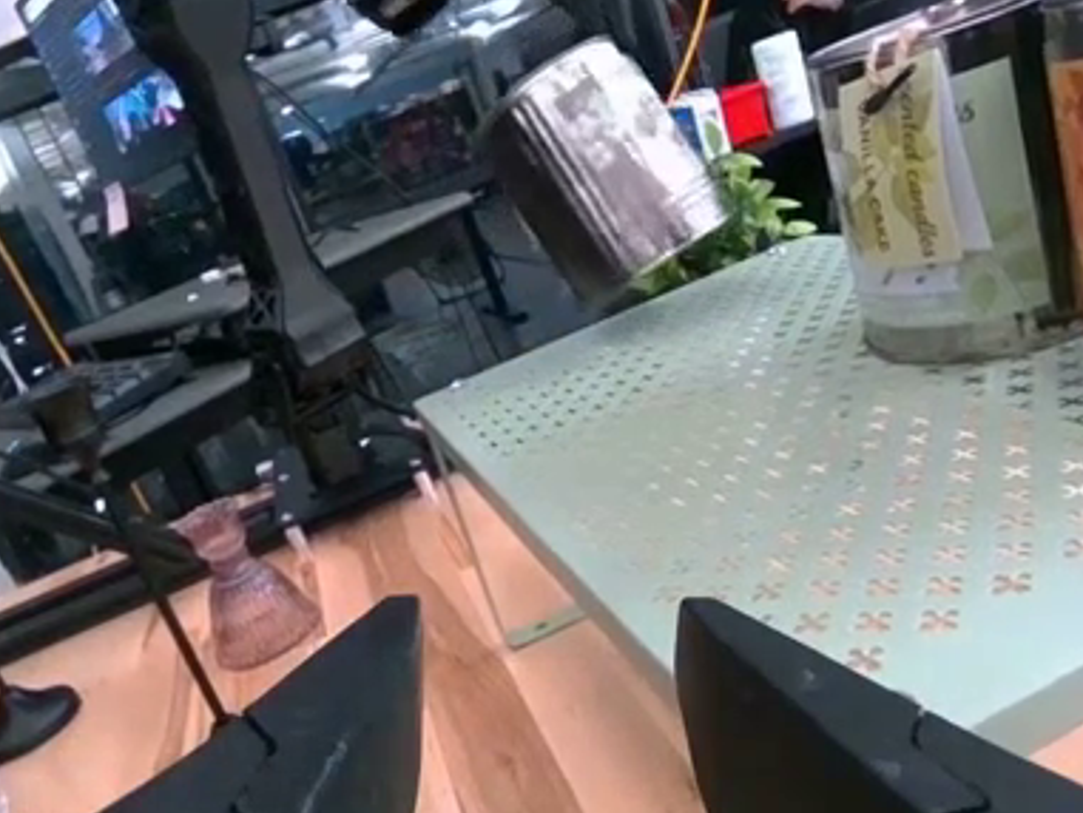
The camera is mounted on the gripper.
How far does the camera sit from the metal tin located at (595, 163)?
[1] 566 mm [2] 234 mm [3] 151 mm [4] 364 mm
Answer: 4
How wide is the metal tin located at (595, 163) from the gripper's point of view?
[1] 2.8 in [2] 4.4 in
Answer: 1
